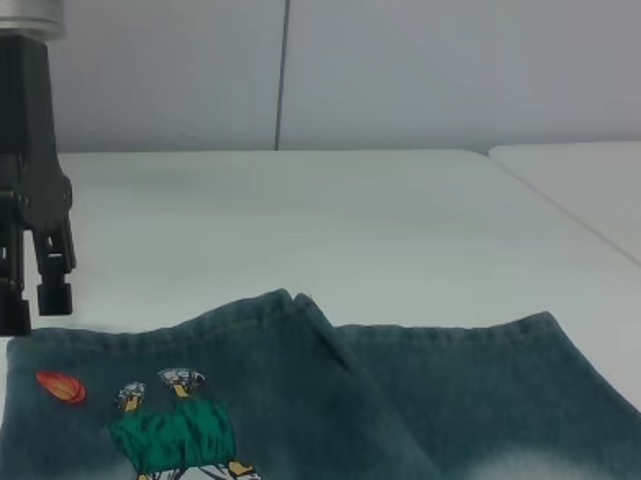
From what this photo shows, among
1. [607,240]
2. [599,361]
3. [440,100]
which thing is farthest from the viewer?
[440,100]

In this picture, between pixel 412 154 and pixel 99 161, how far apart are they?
28.3cm

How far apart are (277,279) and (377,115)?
0.31 meters

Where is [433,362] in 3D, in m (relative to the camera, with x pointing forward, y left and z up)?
(0.555, -0.063, -0.069)

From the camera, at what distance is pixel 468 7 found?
0.89 meters

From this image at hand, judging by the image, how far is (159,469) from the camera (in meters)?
0.45

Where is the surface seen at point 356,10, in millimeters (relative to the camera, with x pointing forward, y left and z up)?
(867, -30, 197)

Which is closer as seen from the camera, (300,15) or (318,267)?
(318,267)

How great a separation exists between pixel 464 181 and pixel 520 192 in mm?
48

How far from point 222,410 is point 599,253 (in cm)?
35.3

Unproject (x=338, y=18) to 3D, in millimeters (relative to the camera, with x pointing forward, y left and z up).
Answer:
(865, -15, 190)

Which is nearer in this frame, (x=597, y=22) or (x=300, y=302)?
(x=300, y=302)

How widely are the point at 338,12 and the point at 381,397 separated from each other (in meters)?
0.45

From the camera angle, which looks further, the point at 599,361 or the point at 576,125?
the point at 576,125

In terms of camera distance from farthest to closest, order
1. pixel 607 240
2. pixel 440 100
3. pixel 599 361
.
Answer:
pixel 440 100 > pixel 607 240 > pixel 599 361

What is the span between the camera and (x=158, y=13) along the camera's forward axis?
32.43 inches

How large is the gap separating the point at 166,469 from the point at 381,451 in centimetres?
10.0

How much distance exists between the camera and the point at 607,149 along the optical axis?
0.97 meters

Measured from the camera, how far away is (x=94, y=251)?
666 millimetres

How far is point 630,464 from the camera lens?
48.4cm

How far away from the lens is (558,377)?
0.55 m

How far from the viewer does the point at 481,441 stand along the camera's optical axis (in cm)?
49.1

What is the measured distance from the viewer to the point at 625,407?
1.743 feet
